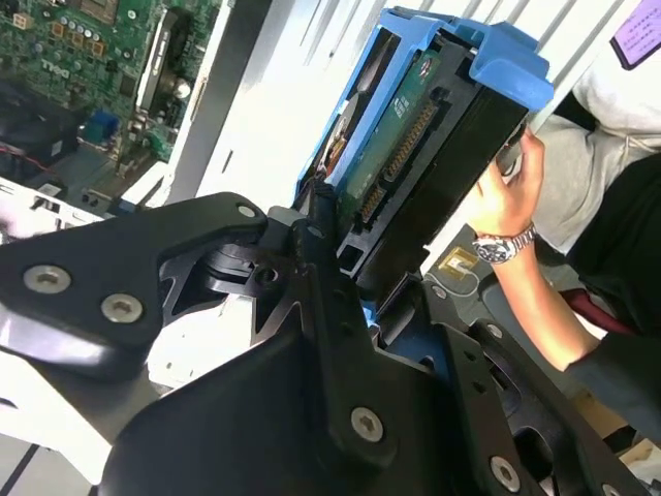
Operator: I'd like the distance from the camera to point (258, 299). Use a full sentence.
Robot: Point (258, 299) sits 4.3in from the camera.
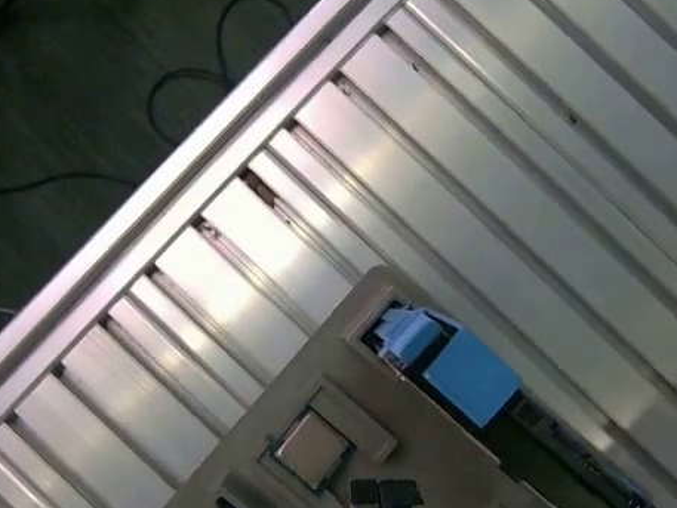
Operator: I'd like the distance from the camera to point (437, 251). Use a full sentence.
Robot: Point (437, 251) sits 13.8in from the camera.
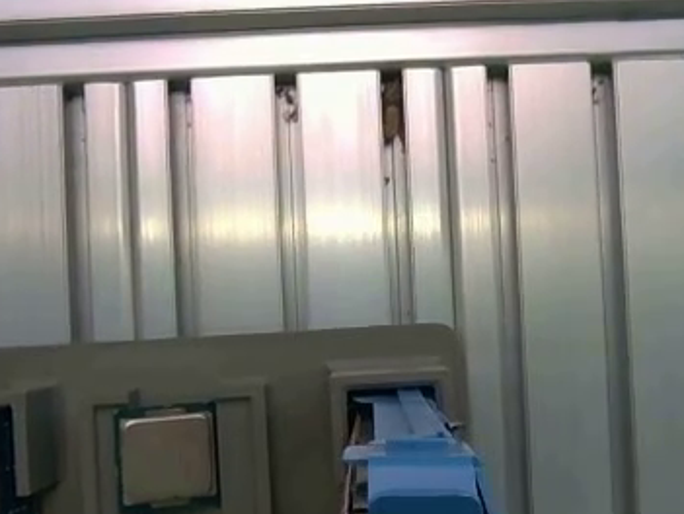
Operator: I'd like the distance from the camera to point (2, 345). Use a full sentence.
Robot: Point (2, 345) sits 11.4in from the camera.
